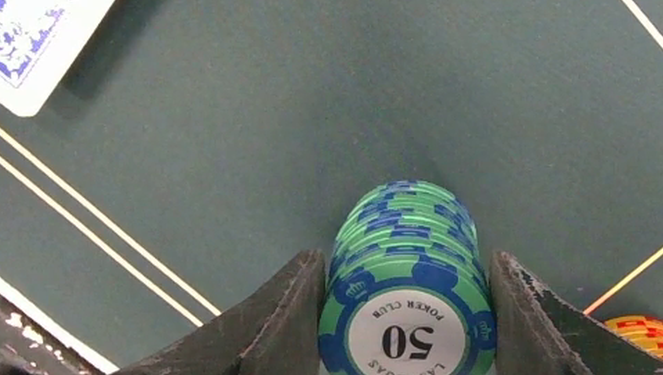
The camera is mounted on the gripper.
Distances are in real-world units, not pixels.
Prompt: Please estimate how far the point at (440, 173) lies from the point at (18, 194). No need to be exact. Reply in plain English.
Response: About 13 centimetres.

Prompt: The point at (529, 186) and the point at (541, 251): distance? No need to be exact. Reply in plain English.
Response: My estimate is 2 centimetres.

Prompt: What depth would a depth sensor at the camera report for the point at (15, 310)? No need to be exact. Reply in plain English.
Response: Depth: 21 centimetres.

Prompt: Estimate the camera's range to the point at (541, 251). No need to be exact. Reply in plain English.
Response: About 17 centimetres from the camera.

Prompt: Camera-to-point at (68, 176) range? No need to be exact. Reply in plain English.
Response: Depth: 19 centimetres.

Prompt: need distance the point at (68, 176) to the point at (15, 310)
No need to be exact. Reply in plain English.
Response: Straight line: 5 centimetres.

Prompt: distance camera the point at (18, 194)
No need to be exact. Reply in plain English.
Response: 19 centimetres, roughly.

